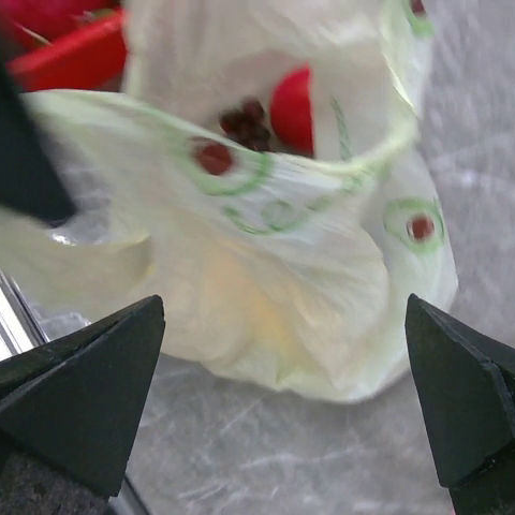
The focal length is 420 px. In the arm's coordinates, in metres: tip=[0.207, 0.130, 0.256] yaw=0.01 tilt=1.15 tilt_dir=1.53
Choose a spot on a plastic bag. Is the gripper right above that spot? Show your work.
Plastic bag: pixel (284, 262)
Going straight down, the gripper lands at: (265, 342)
Gap right in the image ≈ 0.007 m
Gap up in the image ≈ 0.041 m
Image right, in the arm's axes = (cos(yaw), sin(yaw)) = (cos(0.01), sin(0.01)) = (1.000, 0.010)
Image up, in the arm's axes = (-sin(yaw), cos(yaw)) = (-0.010, 1.000)
Move = gap right · image right + gap up · image up = 0.007 · (1.000, 0.010) + 0.041 · (-0.010, 1.000) = (0.007, 0.041) m
Target = tip + move = (0.207, 0.130) + (0.007, 0.041) = (0.214, 0.171) m
Length of the move = √(0.007² + 0.041²) = 0.042 m
Lined up (within 0.02 m)? 0.042 ≥ 0.02, so no
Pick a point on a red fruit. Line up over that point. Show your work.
Red fruit: pixel (290, 106)
Going straight down, the gripper lands at: (265, 342)
Gap right in the image ≈ 0.016 m
Gap up in the image ≈ 0.207 m
Image right, in the arm's axes = (cos(yaw), sin(yaw)) = (cos(0.01), sin(0.01)) = (1.000, 0.010)
Image up, in the arm's axes = (-sin(yaw), cos(yaw)) = (-0.010, 1.000)
Move = gap right · image right + gap up · image up = 0.016 · (1.000, 0.010) + 0.207 · (-0.010, 1.000) = (0.014, 0.207) m
Target = tip + move = (0.207, 0.130) + (0.014, 0.207) = (0.221, 0.337) m
Length of the move = √(0.014² + 0.207²) = 0.207 m
Already lined up (within 0.02 m)? 0.207 ≥ 0.02, so no
